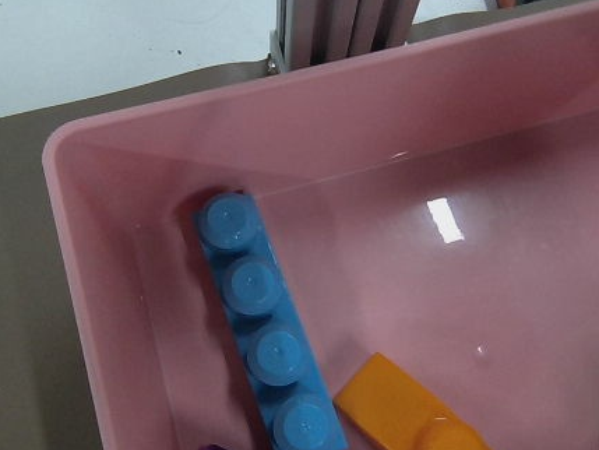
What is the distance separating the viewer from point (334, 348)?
1.041ft

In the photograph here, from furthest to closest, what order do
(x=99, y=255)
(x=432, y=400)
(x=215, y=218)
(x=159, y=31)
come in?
(x=159, y=31) > (x=215, y=218) > (x=432, y=400) > (x=99, y=255)

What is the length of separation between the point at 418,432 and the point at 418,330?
6.3cm

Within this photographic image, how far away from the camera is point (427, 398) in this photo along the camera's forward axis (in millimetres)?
277

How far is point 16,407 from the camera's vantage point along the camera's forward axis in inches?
11.91

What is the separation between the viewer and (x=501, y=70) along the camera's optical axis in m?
0.29

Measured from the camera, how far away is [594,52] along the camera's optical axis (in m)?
0.30

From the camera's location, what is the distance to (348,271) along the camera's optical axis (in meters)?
0.33

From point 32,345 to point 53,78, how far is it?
0.24 meters

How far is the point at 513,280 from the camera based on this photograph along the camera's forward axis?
1.084 feet

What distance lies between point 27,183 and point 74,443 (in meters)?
0.13

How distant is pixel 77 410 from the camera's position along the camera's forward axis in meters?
0.30

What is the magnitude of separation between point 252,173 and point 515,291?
0.15m

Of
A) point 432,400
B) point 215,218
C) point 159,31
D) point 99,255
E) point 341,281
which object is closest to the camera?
point 99,255

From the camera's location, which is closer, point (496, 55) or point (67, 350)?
point (496, 55)

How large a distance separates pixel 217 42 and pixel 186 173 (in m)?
0.23

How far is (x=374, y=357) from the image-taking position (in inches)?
11.69

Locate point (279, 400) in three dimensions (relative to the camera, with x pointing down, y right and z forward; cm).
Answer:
(7.6, -0.8, 28.2)

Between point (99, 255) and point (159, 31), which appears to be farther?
point (159, 31)

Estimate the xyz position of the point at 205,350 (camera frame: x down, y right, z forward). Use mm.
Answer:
(60, -45, 314)

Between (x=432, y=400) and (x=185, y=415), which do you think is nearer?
(x=432, y=400)

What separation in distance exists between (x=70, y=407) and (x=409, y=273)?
0.18 meters

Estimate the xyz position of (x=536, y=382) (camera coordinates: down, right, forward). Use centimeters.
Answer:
(7.7, 11.6, 31.6)
